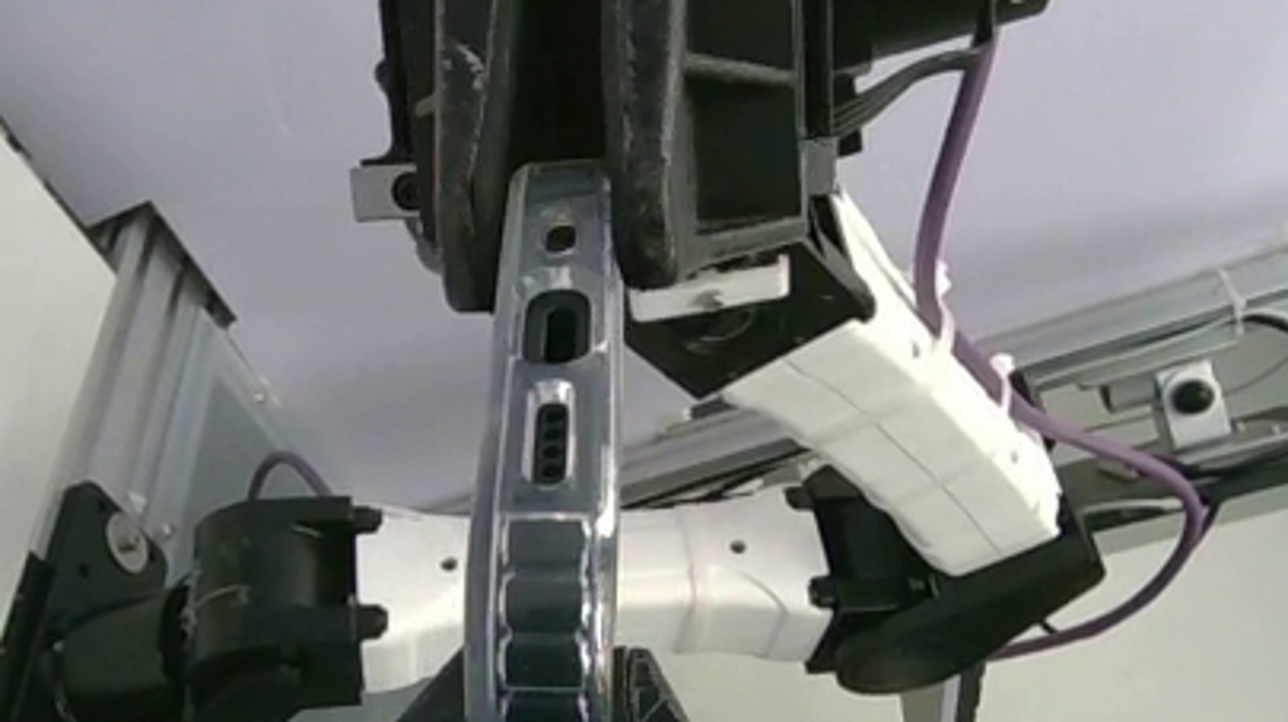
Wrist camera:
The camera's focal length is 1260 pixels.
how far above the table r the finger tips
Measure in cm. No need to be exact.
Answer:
32 cm.
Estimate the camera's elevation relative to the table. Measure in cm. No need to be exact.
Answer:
36 cm.
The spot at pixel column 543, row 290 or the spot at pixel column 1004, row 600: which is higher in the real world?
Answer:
The spot at pixel column 1004, row 600.
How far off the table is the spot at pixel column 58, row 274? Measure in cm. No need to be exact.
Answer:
0 cm.
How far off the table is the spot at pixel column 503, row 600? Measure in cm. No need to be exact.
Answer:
33 cm.
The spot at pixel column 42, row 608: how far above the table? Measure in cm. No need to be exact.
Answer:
0 cm.
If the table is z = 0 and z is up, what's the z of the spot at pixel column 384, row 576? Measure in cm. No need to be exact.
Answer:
16 cm.
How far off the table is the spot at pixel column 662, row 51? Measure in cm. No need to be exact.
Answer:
35 cm.
